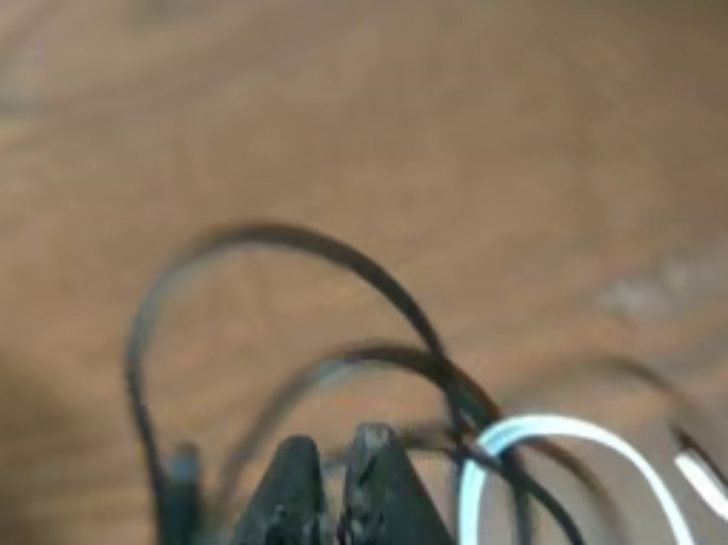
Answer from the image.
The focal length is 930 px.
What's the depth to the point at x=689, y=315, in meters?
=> 0.32 meters
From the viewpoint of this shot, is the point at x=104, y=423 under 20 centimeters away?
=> No
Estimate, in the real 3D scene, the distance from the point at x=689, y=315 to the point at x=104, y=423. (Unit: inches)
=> 10 inches
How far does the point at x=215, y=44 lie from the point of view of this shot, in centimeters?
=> 41 centimeters
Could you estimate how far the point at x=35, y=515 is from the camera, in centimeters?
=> 41 centimeters
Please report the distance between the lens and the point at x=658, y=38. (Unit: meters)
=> 0.34 meters
